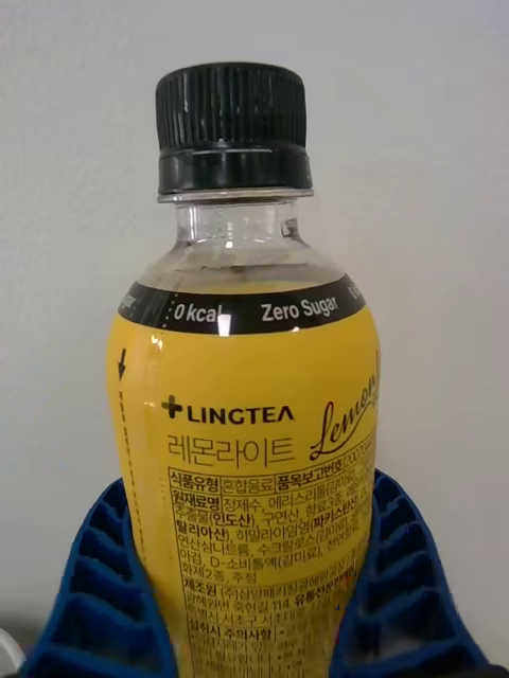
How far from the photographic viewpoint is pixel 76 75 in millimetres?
164

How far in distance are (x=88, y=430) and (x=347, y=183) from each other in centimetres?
17.4

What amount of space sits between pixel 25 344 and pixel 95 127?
10.6cm

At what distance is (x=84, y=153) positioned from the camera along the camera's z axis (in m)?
0.172

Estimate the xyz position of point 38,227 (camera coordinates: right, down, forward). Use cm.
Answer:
(-9.4, -4.9, 18.1)

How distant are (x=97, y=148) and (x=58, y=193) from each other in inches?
0.99

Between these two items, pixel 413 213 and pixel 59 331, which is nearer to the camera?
pixel 413 213

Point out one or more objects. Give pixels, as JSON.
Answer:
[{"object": "yellow-label bottle", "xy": [249, 445]}]

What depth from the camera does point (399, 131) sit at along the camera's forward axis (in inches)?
6.51

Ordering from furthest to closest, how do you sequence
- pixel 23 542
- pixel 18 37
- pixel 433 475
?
pixel 23 542 → pixel 433 475 → pixel 18 37

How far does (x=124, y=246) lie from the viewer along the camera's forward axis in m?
0.185

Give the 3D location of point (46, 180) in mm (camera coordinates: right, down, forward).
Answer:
(-88, -68, 175)

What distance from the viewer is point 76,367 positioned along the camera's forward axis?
20.3 centimetres

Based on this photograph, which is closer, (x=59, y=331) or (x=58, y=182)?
(x=58, y=182)

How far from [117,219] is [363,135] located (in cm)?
10.9

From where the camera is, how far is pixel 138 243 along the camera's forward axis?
0.184m

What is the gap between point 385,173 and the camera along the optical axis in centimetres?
17.1

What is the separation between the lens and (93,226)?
0.181 metres
